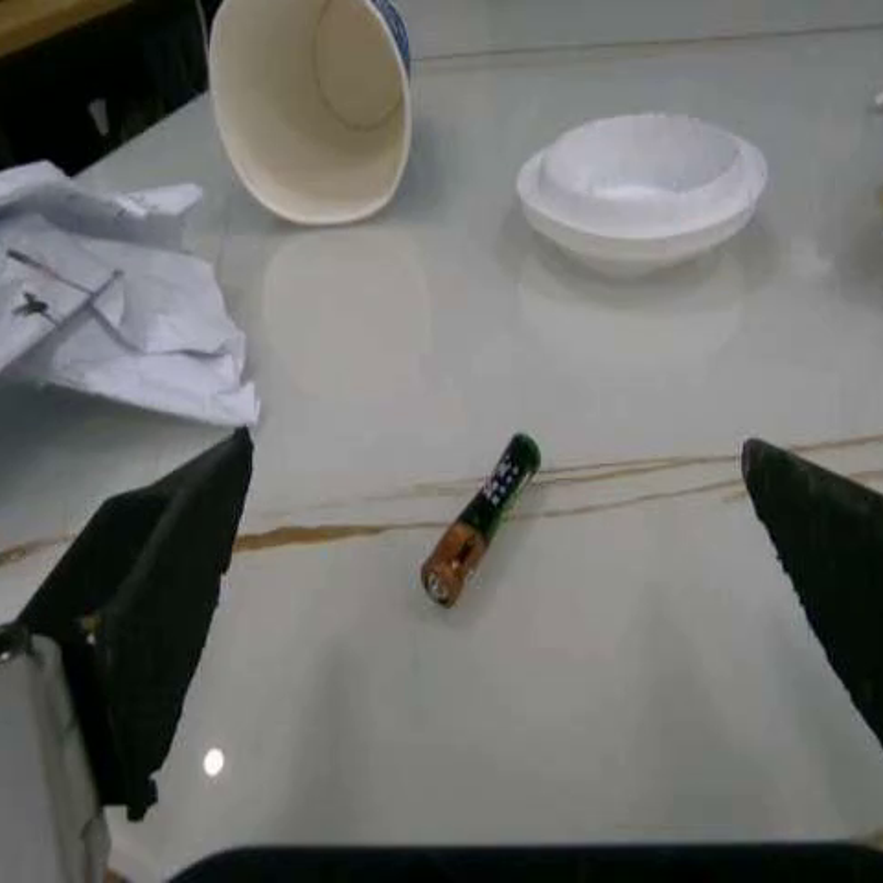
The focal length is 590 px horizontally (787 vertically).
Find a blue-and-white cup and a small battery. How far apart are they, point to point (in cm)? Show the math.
Blue-and-white cup: pixel (319, 102), depth: about 28.0 cm
Small battery: pixel (479, 521), depth: about 14.8 cm
Offset across the image: about 15.1 cm
Depth offset = 28.0 - 14.8 = 13.2 cm
Total distance = sqrt(offset across the image^2 + depth offset^2) = sqrt(15.1^2 + 13.2^2) = 20.1 cm
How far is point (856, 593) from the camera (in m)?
0.088
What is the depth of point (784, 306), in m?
0.202
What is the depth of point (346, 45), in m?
0.264
